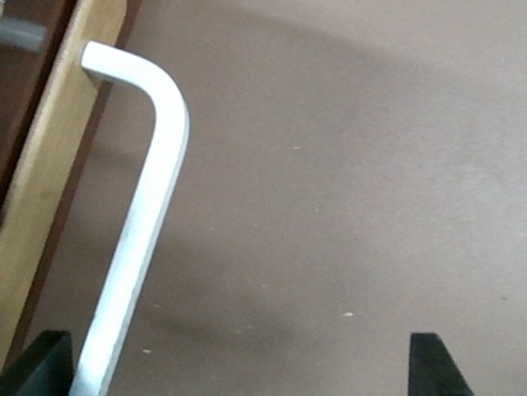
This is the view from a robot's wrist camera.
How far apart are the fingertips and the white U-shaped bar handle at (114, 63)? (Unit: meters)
Approximately 0.092 m
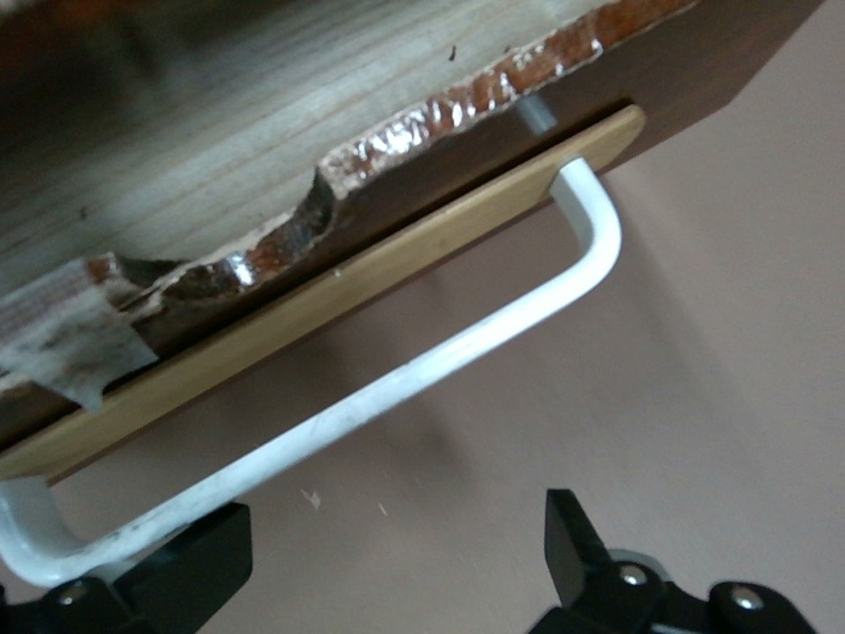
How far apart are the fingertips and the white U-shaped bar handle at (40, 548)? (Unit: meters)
Approximately 0.093 m
